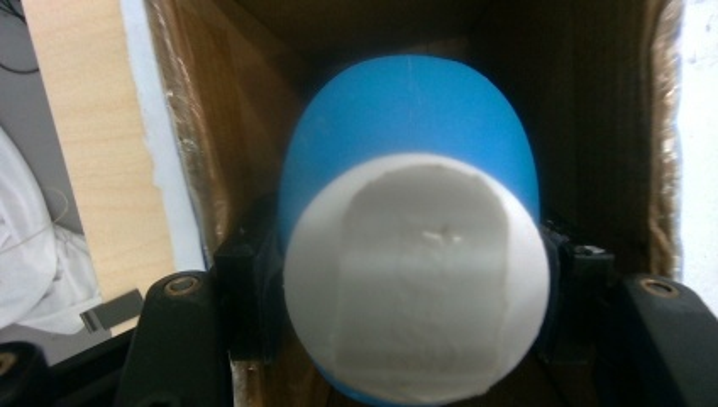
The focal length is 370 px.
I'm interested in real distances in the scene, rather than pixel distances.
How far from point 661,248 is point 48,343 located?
4.793 ft

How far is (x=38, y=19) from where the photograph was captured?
26.5 cm

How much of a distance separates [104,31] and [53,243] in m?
0.98

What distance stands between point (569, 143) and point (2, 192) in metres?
1.30

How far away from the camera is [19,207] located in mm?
954

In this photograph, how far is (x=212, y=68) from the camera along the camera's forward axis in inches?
3.69

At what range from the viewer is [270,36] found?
138 mm

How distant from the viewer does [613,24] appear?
3.08 inches

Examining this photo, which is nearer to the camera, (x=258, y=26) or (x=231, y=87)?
(x=231, y=87)

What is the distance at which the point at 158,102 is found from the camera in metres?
0.25

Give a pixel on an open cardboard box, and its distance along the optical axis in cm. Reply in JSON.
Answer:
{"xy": [210, 128], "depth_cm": 9.0}

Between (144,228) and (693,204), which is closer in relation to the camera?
(693,204)

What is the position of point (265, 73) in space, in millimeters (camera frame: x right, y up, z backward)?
(-34, 47, -132)

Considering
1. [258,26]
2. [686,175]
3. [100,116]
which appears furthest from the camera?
[100,116]

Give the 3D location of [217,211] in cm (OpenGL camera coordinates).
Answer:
(-3.0, -0.1, -7.7)

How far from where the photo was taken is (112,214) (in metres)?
0.28

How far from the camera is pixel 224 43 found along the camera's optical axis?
0.335 feet
